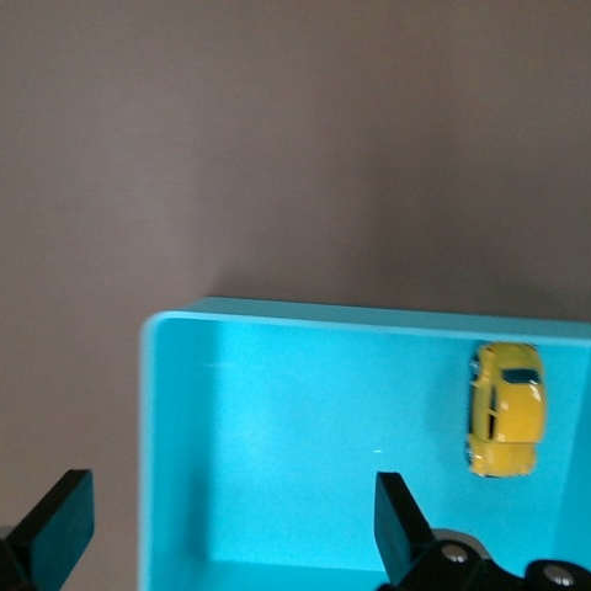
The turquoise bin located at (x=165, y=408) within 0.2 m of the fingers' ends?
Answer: Yes
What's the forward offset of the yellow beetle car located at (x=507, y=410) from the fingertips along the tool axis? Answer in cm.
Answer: About 14.5 cm, forward only.
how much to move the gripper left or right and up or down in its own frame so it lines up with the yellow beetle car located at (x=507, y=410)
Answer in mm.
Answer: You'd move 168 mm to the right and 22 mm down.
